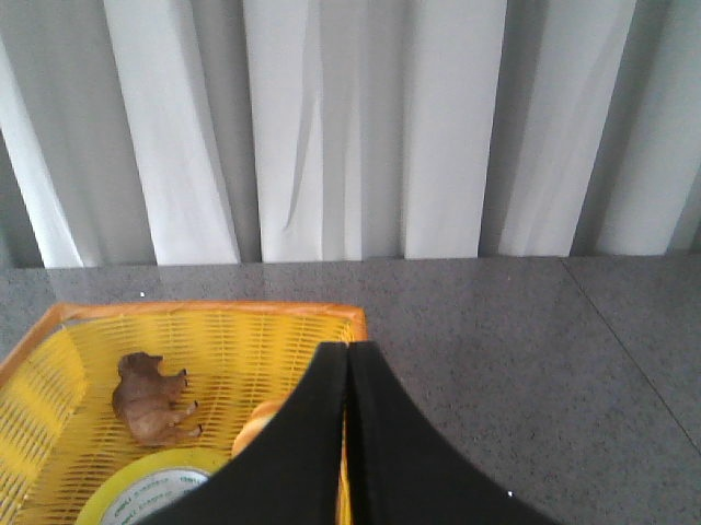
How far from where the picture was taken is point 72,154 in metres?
0.61

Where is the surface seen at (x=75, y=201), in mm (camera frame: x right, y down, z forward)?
(-317, -56, 633)

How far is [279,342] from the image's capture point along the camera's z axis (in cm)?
51.2

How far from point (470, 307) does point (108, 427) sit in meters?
0.39

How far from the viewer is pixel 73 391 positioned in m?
0.47

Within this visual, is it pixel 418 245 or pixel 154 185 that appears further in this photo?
pixel 418 245

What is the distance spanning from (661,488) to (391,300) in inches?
12.09

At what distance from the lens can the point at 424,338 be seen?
57.3 cm

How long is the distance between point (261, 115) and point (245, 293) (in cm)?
20.6

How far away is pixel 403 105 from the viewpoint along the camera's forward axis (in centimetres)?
61.0

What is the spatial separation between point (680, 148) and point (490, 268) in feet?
0.84

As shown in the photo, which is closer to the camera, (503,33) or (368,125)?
(503,33)

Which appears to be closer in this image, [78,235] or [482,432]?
[482,432]

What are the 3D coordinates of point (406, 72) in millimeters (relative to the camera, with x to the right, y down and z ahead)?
(65, -192, 586)

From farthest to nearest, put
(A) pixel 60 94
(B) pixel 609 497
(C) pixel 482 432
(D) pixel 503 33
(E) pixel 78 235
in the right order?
1. (E) pixel 78 235
2. (A) pixel 60 94
3. (D) pixel 503 33
4. (C) pixel 482 432
5. (B) pixel 609 497

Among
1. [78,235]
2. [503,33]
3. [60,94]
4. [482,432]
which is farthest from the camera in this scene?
[78,235]

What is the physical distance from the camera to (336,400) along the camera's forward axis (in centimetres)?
8.7

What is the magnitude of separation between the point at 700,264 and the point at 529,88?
340 millimetres

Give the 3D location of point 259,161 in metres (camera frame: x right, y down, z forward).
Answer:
(-0.100, -0.101, 0.615)

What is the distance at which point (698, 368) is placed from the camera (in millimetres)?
544

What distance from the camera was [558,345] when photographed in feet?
1.86

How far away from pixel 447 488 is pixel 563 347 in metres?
0.55

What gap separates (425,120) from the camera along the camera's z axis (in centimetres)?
59.4
